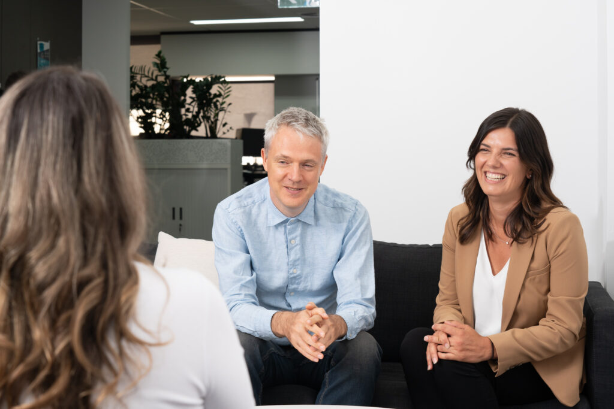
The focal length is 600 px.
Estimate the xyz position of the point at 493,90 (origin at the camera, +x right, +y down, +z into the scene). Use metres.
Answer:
(0.91, -0.56, 2.95)

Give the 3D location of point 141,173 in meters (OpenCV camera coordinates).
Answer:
(-0.23, -0.04, 0.82)

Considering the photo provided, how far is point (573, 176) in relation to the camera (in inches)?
113

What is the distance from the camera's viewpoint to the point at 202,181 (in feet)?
15.5

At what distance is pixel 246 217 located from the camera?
2.15 m

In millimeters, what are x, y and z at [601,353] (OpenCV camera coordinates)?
(929, 472, 1900)

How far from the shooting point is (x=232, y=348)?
32.9 inches

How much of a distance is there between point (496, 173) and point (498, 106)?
1.04 meters

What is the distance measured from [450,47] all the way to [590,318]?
60.9 inches

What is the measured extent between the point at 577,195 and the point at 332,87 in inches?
51.7

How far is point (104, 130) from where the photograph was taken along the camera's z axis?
0.75 meters

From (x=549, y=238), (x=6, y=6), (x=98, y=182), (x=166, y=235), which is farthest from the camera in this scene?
(x=6, y=6)

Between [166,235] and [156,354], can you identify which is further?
[166,235]

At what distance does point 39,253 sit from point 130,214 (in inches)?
4.6

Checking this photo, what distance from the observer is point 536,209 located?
203 centimetres

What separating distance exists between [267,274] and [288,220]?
8.1 inches

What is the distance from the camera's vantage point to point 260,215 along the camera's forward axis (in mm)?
2174

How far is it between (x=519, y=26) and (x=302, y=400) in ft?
6.76

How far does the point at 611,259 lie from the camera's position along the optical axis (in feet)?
8.55

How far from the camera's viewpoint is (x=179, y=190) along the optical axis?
15.7 feet

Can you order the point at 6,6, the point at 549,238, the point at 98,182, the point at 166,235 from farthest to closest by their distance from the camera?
the point at 6,6 → the point at 166,235 → the point at 549,238 → the point at 98,182

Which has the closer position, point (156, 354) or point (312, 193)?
point (156, 354)

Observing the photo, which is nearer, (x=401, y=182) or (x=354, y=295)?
(x=354, y=295)
